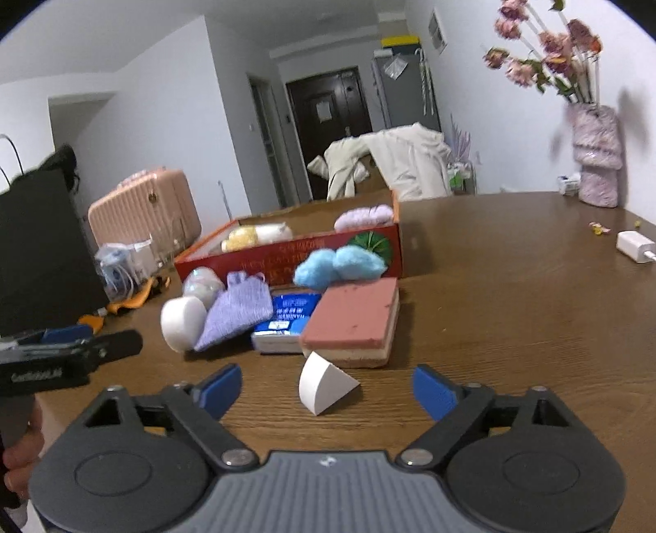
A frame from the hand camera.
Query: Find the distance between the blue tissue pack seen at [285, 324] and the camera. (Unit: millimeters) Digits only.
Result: 282
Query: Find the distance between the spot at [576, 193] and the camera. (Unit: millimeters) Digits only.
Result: 559
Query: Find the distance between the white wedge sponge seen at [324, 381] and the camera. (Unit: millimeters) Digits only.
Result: 206
